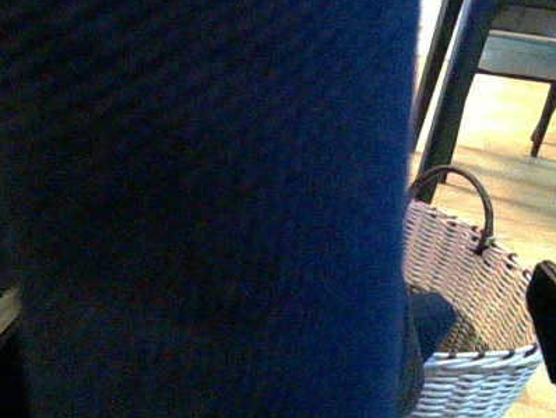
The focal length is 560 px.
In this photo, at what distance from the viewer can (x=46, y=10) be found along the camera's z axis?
50mm

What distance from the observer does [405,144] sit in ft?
0.23

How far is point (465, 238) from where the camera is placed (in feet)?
2.35

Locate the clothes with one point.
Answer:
[190,164]

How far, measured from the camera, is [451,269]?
2.405ft

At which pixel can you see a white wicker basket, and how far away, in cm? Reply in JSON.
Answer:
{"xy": [470, 318], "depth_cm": 70.4}

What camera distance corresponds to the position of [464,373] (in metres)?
0.51

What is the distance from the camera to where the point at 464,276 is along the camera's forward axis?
71.6 cm
